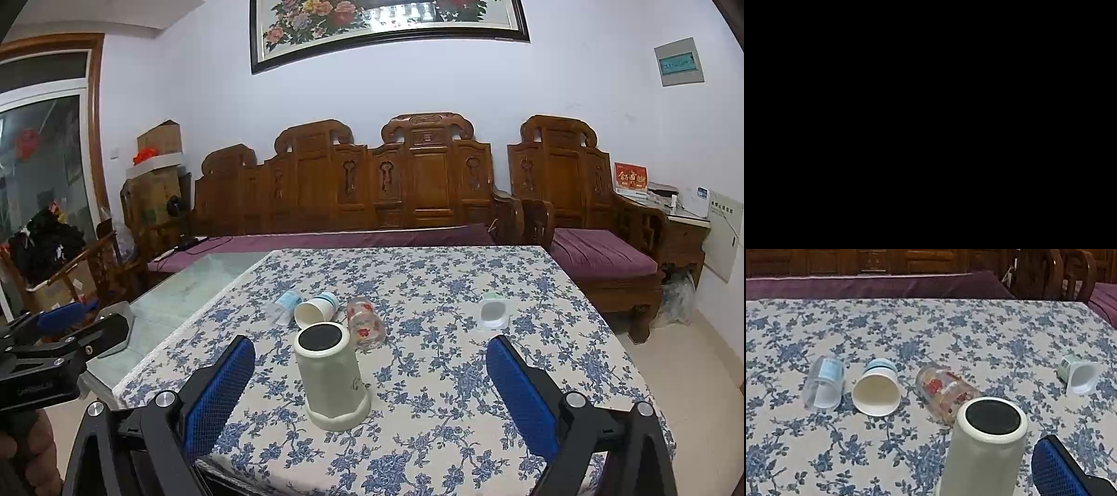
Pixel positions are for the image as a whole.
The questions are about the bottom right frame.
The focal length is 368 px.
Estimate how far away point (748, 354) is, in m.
0.704
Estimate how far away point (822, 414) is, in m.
0.540
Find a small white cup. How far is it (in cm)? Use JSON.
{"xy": [1079, 372], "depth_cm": 56.9}
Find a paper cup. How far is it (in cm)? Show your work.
Location: (878, 394)
Opposite edges: (856, 380), (901, 395)
Apparent size = √((901 - 856)² + (395 - 380)²) = 47 px
Actual size ≈ 6.9 cm
Depth = focal length · actual size / apparent size = 368 · 6.9 / 47 = 54.0 cm
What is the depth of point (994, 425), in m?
0.316
